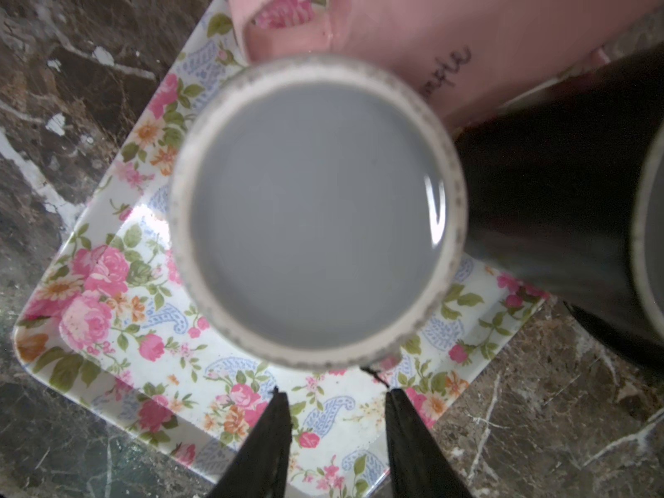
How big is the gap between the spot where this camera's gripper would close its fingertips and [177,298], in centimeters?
11.0

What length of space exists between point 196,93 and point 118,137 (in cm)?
4.7

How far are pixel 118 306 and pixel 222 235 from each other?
0.149 meters

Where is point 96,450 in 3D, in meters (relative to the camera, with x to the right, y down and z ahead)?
(-0.149, 0.119, 0.181)

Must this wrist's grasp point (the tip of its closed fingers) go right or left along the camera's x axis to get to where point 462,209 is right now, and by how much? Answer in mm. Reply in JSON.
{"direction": "right", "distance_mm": 22}

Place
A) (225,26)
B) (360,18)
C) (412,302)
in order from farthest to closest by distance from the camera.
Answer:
1. (225,26)
2. (360,18)
3. (412,302)

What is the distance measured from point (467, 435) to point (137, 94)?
0.275m

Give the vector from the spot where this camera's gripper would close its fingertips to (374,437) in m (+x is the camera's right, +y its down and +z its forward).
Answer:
(0.026, 0.066, 0.088)

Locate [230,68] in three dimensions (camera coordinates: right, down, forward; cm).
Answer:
(-4.9, -8.2, 13.5)

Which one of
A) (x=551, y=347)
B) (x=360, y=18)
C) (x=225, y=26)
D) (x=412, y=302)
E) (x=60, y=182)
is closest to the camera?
(x=412, y=302)

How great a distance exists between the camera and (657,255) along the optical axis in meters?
0.061

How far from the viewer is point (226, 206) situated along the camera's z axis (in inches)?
1.96

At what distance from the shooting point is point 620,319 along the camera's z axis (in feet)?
0.244

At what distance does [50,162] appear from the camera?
143 millimetres

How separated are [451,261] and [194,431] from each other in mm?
192

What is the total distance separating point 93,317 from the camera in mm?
158

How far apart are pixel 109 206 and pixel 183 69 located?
0.071m

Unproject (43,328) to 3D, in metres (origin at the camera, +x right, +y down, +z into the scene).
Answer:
(-0.152, 0.039, 0.152)

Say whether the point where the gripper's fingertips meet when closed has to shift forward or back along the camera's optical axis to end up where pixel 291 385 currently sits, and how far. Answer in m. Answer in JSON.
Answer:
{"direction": "forward", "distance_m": 0.076}

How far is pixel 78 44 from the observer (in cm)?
13.3

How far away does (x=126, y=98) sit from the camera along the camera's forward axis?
0.456 ft

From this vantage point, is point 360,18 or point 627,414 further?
point 627,414

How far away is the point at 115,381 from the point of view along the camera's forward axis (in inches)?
6.50

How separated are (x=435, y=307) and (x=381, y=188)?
0.91 inches

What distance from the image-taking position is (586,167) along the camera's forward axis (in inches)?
2.69

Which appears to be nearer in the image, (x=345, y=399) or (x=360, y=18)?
(x=360, y=18)
